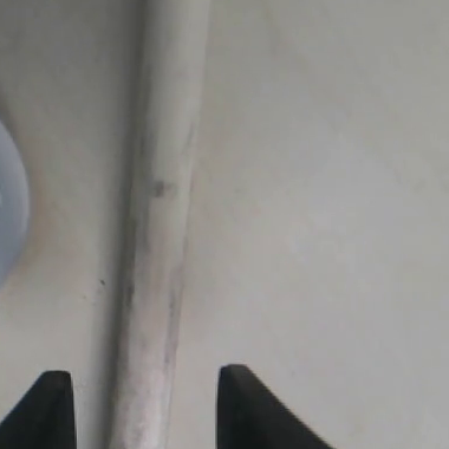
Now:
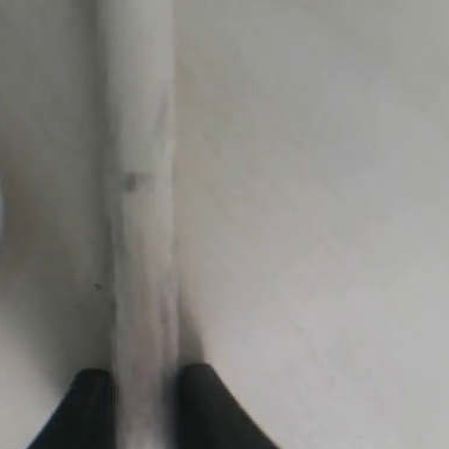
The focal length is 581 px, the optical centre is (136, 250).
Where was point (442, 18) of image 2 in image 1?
[397, 83]
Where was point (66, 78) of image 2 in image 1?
[89, 106]
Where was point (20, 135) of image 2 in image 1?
[46, 150]
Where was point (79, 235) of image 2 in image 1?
[90, 238]
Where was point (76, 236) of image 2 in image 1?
[87, 239]
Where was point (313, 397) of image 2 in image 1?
[277, 386]
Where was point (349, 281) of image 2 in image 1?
[312, 291]
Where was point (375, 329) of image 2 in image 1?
[330, 331]
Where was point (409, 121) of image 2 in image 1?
[367, 163]
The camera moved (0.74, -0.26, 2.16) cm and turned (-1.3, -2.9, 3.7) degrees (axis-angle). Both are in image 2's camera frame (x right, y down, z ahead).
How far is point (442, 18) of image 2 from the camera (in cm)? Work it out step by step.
In image 1: (397, 83)
Lens distortion: small
Without the rotation = (397, 83) rotated by (1.3, 2.9, -3.7) degrees = (423, 46)
Parallax in y = 46 - 18 = 28 px
Pixels from centre = 46 - 250 = -204 px
Depth = (focal length × move down - pixels from centre × move ahead) / parallax = (581 × (-0.26) - (-204) × 2.16) / 28 = (-151.06 - (-440.64)) / 28 = 289.58 / 28 = 10.3 cm
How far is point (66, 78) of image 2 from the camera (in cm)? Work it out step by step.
In image 1: (89, 106)
Lens distortion: small
Without the rotation = (89, 106) rotated by (1.3, 2.9, -3.7) degrees = (109, 95)
Parallax in x = 109 - 66 = 43 px
Pixels from centre = 109 - 136 = -27 px
Depth = (focal length × move right - pixels from centre × move ahead) / parallax = (581 × 0.74 - (-27) × 2.16) / 43 = (429.94 - (-58.32)) / 43 = 488.26 / 43 = 11.4 cm
